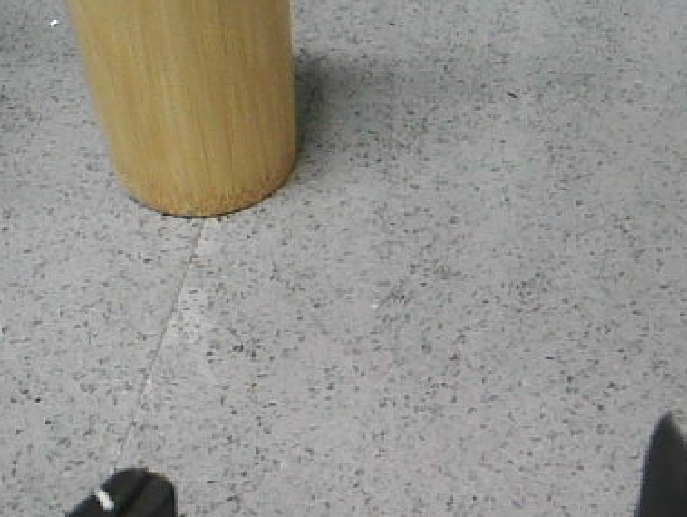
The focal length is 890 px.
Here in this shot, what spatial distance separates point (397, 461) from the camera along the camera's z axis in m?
0.297

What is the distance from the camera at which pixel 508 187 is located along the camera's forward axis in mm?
382

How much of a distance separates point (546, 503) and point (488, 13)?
0.275 m

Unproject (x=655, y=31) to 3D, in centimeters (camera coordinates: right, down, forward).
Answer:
(15.9, -11.6, 45.5)

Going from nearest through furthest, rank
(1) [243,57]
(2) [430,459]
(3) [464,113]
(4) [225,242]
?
1. (2) [430,459]
2. (1) [243,57]
3. (4) [225,242]
4. (3) [464,113]

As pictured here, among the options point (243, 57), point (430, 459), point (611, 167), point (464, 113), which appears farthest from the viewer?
point (464, 113)

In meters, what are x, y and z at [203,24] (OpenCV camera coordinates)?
(-0.047, -0.078, 0.305)

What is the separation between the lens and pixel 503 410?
12.16 inches

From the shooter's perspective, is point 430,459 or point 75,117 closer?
point 430,459

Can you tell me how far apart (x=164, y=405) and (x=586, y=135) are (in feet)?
0.729

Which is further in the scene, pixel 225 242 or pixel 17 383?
pixel 225 242

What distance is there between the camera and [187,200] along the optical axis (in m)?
0.364

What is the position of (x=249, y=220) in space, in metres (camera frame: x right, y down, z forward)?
(-0.039, -0.016, 0.371)

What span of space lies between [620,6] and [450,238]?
19.3 cm

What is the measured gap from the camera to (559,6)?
470mm

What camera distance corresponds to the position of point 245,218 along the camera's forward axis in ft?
1.220

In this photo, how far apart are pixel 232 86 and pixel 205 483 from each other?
140 millimetres

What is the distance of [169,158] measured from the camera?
0.347 m

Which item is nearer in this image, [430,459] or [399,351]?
[430,459]

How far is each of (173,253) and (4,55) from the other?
0.161 metres

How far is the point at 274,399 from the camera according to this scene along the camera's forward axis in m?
0.315

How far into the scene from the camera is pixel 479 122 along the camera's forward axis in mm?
411
